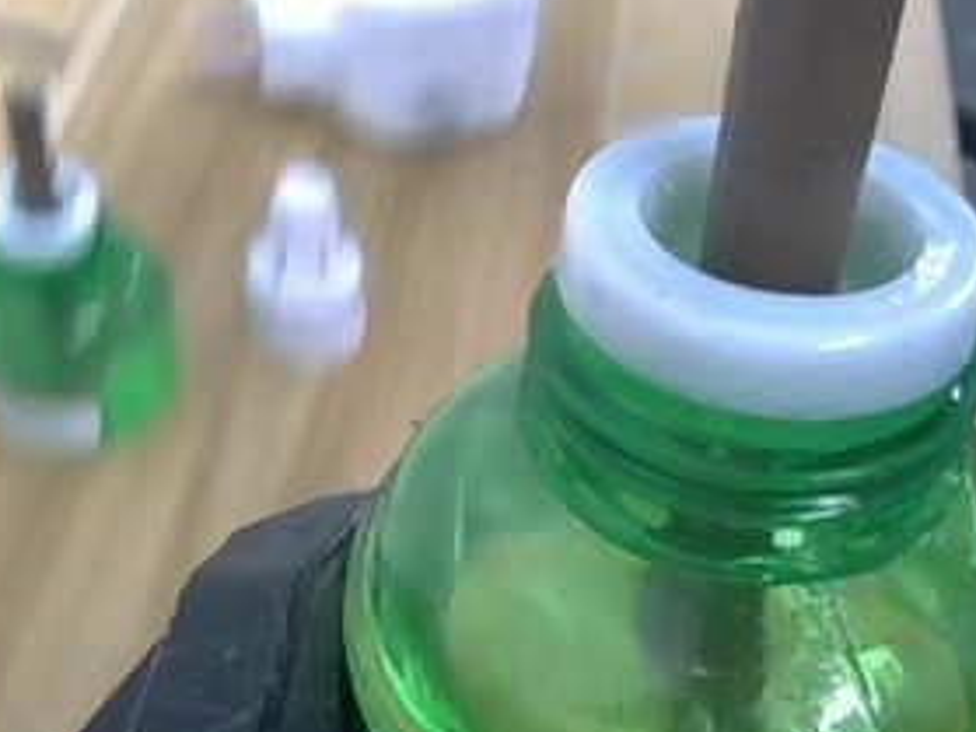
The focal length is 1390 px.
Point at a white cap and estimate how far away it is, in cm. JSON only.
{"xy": [306, 260], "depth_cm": 29.4}
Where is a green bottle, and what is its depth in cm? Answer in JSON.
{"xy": [701, 632], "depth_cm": 7.1}
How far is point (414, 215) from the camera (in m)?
0.341
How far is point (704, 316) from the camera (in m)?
0.064
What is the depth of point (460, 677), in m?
0.073
